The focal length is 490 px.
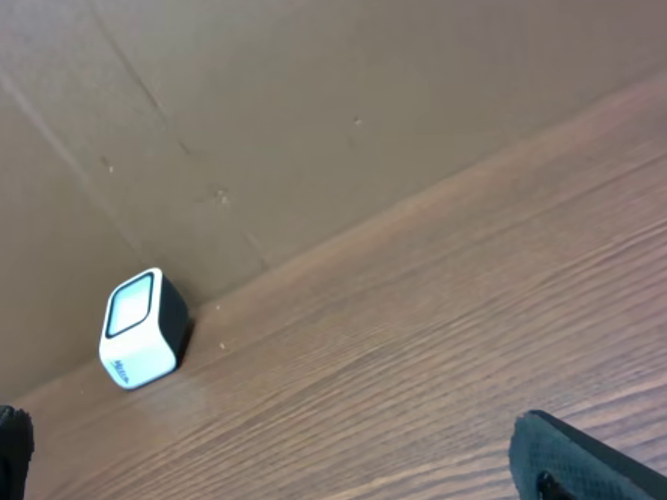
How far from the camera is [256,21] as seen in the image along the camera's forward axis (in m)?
0.525

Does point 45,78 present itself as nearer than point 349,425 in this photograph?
No

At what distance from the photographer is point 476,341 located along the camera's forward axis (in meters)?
0.364

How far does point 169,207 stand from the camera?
621 millimetres

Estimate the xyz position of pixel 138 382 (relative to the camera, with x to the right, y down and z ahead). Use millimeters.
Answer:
(-231, 157, 555)

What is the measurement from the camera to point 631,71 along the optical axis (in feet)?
1.851

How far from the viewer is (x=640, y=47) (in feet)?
1.817

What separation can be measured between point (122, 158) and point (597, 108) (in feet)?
1.821

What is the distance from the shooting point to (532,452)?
9.4cm

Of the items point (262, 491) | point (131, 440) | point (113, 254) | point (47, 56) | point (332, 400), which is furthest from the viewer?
point (113, 254)

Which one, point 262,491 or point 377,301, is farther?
point 377,301

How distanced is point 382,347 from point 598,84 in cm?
39.8

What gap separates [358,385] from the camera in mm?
385

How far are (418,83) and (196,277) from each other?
381 millimetres

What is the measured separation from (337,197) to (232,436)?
0.323m

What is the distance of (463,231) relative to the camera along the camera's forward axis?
0.495 metres

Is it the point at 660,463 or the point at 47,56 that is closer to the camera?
the point at 660,463

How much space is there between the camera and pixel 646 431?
257 millimetres

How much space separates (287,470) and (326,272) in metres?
0.258

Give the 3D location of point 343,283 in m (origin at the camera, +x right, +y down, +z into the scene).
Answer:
(0.009, 0.036, 0.528)

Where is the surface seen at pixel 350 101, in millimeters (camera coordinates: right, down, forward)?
(18, -171, 567)

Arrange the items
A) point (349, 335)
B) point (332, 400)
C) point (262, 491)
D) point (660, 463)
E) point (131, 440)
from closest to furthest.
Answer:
point (660, 463), point (262, 491), point (332, 400), point (349, 335), point (131, 440)

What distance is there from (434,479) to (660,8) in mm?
533
